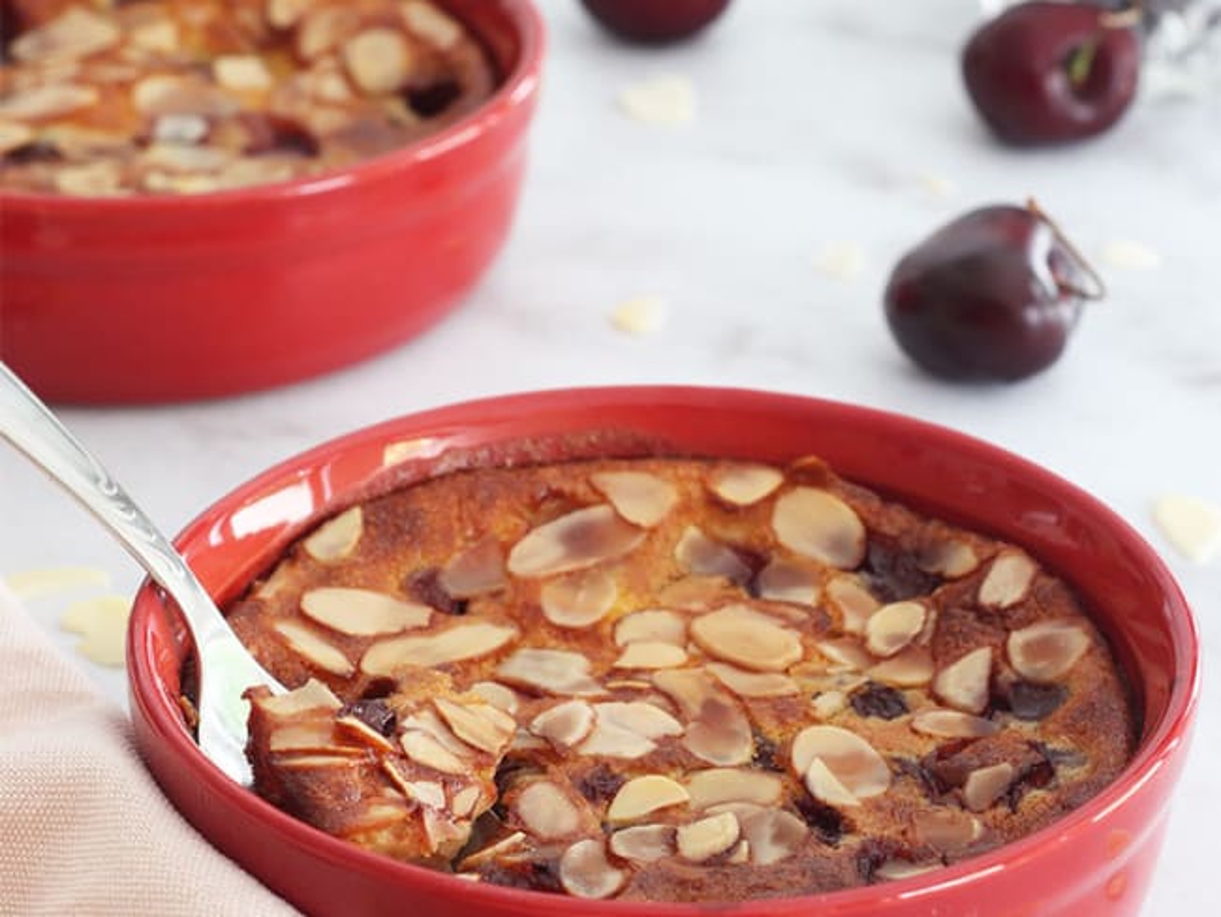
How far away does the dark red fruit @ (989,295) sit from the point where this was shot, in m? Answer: 0.529
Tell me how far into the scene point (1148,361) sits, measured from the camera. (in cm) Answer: 54.7
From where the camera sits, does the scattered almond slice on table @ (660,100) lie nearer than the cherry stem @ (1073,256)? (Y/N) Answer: N.
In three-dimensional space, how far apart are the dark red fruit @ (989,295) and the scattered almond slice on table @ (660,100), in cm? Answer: 11.0
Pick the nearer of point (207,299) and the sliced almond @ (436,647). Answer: sliced almond @ (436,647)
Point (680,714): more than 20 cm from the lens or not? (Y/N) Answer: Y.
